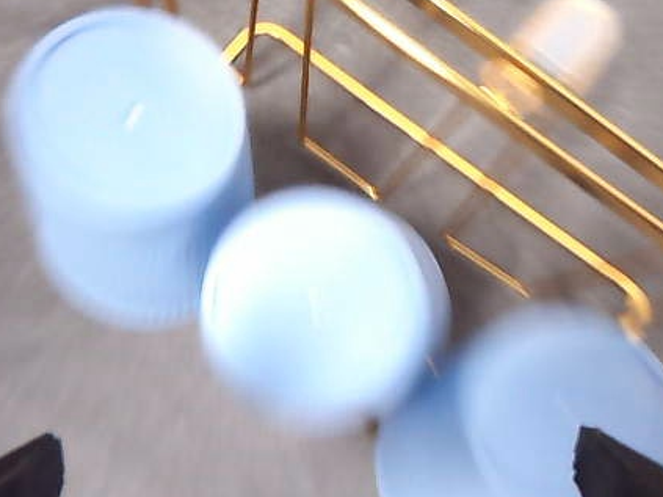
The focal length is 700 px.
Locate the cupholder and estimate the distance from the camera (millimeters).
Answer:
[464,85], 159 millimeters

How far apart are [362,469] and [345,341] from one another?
0.512 ft

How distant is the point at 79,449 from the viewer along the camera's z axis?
0.300 m

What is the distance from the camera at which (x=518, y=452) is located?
171 millimetres

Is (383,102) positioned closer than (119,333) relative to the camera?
No

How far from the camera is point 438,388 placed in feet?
0.645

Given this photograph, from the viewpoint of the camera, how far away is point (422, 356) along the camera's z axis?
173mm

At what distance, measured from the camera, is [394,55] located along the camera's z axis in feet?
1.151

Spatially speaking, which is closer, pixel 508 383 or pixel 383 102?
pixel 508 383

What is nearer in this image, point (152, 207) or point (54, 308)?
point (152, 207)

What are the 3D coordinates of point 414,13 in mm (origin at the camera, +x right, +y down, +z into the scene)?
(41, -116, 357)

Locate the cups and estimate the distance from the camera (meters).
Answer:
(318, 301), 0.174 meters

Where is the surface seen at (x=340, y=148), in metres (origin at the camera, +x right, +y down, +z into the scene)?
(0.004, -0.048, 0.340)

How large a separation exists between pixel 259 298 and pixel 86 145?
58 millimetres

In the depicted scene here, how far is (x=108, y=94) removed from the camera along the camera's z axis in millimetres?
180

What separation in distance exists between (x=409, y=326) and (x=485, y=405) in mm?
28

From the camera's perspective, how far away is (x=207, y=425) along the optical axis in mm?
306

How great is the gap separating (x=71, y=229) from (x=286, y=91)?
0.172 metres

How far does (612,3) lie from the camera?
368 mm
